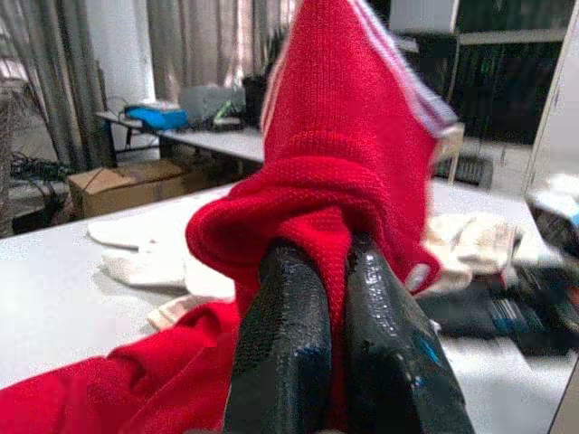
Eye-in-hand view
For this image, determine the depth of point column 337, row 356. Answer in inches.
about 2.6 inches
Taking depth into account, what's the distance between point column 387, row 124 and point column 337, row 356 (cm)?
about 7.5 centimeters
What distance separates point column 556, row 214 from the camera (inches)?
about 8.1 inches
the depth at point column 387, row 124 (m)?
about 0.113 meters
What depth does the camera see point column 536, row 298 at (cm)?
about 22.6 centimeters
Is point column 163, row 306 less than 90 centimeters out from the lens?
yes
